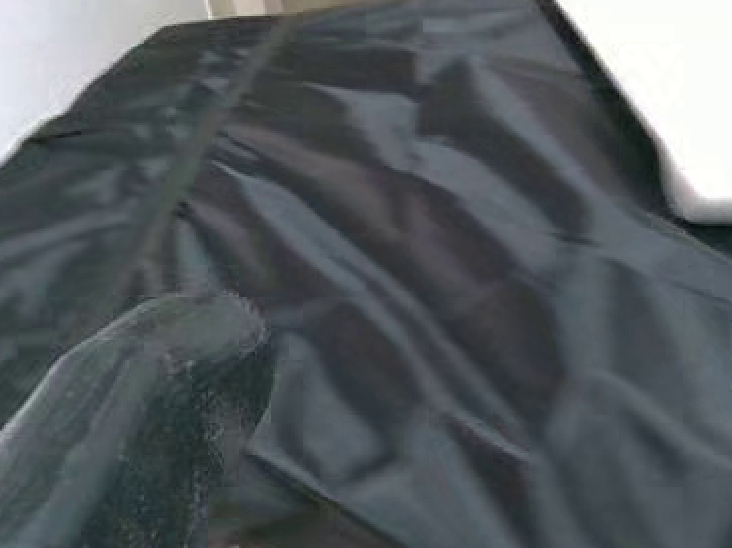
[request] Which is closer: the spot at pixel (4, 370), the spot at pixel (353, 444)?
[reply] spot at pixel (353, 444)
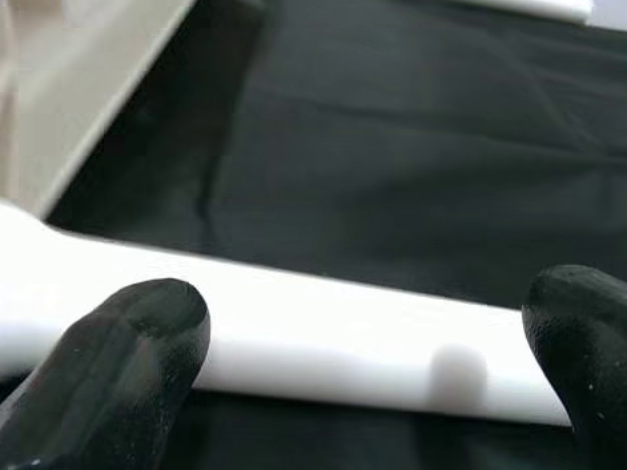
[request] Which is closer: the spot at pixel (344, 229), the spot at pixel (288, 314)?
[reply] spot at pixel (288, 314)
